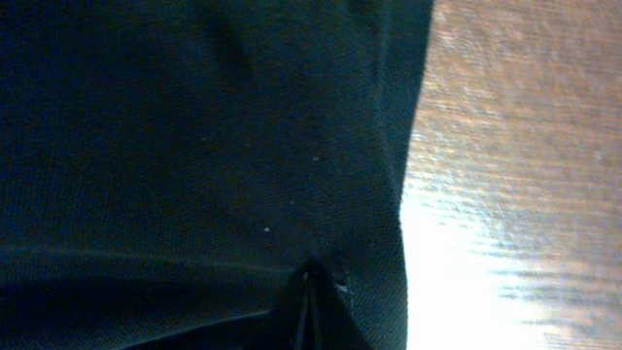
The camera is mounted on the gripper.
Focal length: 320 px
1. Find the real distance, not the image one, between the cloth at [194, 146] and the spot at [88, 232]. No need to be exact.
4 centimetres.
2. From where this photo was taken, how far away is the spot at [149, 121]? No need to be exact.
9 centimetres.
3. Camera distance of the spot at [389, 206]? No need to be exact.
10 centimetres.
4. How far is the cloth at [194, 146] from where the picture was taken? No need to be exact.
9 centimetres.
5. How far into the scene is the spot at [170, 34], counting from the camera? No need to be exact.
8 centimetres.
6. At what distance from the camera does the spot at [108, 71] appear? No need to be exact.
8 centimetres.
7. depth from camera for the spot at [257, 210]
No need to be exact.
9 centimetres.
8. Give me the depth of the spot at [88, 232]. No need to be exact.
9 centimetres.
